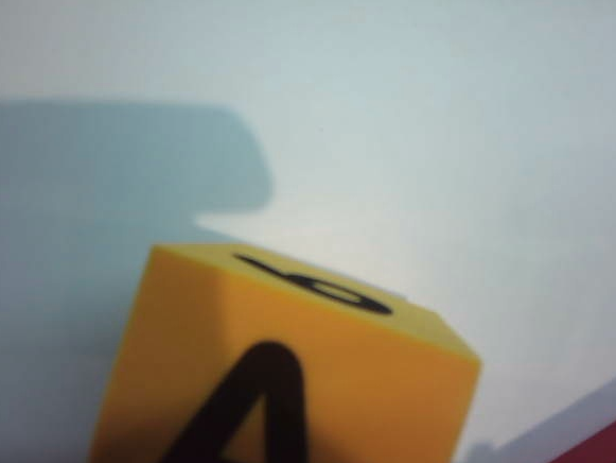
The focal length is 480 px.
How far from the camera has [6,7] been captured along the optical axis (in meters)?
0.116

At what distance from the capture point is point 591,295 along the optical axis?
0.428ft

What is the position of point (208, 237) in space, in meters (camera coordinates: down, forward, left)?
(0.001, 0.119, 0.025)

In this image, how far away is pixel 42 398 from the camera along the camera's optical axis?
0.373 feet

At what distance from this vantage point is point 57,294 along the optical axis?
0.378 feet

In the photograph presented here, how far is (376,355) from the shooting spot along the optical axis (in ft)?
0.219

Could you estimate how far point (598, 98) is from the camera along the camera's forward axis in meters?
0.133

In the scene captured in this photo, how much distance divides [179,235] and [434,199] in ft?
0.216

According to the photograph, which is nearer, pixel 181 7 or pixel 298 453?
pixel 298 453

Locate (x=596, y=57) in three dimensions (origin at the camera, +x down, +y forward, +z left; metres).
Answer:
(-0.049, 0.133, -0.081)

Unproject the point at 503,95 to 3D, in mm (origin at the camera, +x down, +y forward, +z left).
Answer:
(-37, 130, -53)

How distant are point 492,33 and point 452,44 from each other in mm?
12

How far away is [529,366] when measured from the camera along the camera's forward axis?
12.8cm

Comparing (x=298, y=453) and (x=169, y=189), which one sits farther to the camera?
(x=169, y=189)

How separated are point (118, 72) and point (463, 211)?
9.4 cm

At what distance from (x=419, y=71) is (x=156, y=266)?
91mm

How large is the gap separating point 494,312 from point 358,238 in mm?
42

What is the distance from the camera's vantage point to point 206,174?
120mm

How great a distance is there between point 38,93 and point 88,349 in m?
0.061

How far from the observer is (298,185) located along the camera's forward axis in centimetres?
12.3
